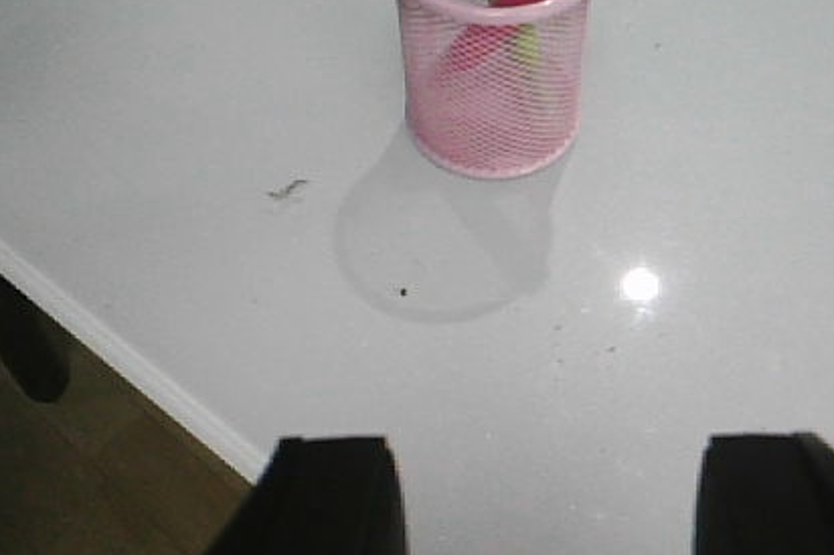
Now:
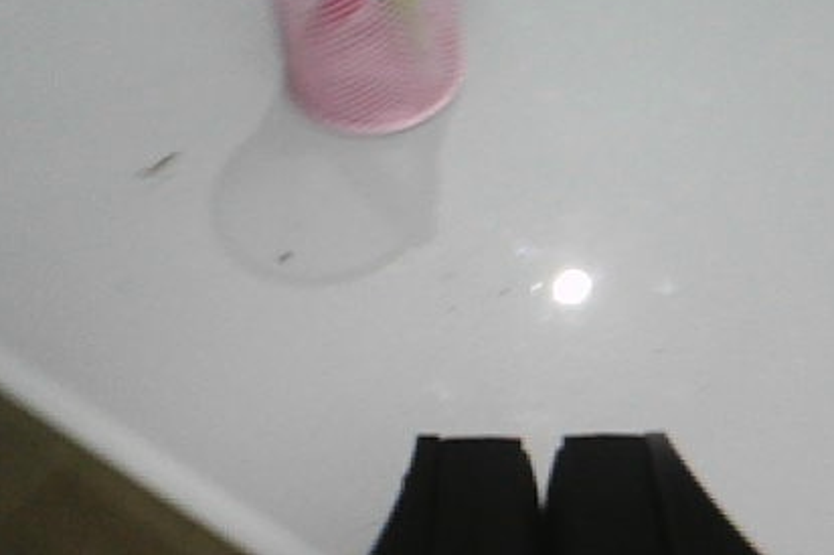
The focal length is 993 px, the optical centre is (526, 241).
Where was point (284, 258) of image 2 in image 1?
[403, 293]
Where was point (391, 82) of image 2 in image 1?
[518, 133]
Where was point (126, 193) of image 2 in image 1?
[257, 215]
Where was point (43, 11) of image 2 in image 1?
[191, 25]
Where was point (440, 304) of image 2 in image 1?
[545, 358]
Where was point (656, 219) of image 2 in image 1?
[765, 294]
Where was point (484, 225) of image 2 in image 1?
[594, 282]
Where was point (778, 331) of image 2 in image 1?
out of view
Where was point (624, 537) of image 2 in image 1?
on the gripper
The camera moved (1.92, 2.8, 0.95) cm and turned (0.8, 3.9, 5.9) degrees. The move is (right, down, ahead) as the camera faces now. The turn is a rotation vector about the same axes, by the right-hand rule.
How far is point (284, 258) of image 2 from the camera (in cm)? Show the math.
In image 1: (403, 293)
Lens distortion: small
Corrected for the turn = (403, 293) rotated by (-0.8, -3.9, -5.9) degrees = (340, 324)
Disparity in y = 324 - 258 = 66 px
Pixels from centre = 324 - 241 = 83 px
Depth = (focal length * move down - pixels from centre * move ahead) / disparity = (993 * 2.8 - 83 * 0.95) / 66 = (2780.4 - 78.85) / 66 = 2701.55 / 66 = 40.9 cm
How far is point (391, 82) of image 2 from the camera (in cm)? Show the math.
In image 1: (518, 133)
Lens distortion: small
Corrected for the turn = (518, 133) rotated by (-0.8, -3.9, -5.9) degrees = (440, 152)
Disparity in y = 152 - 82 = 70 px
Pixels from centre = 152 - 241 = -89 px
Depth = (focal length * move down - pixels from centre * move ahead) / disparity = (993 * 2.8 - (-89) * 0.95) / 70 = (2780.4 - (-84.55)) / 70 = 2864.95 / 70 = 40.9 cm
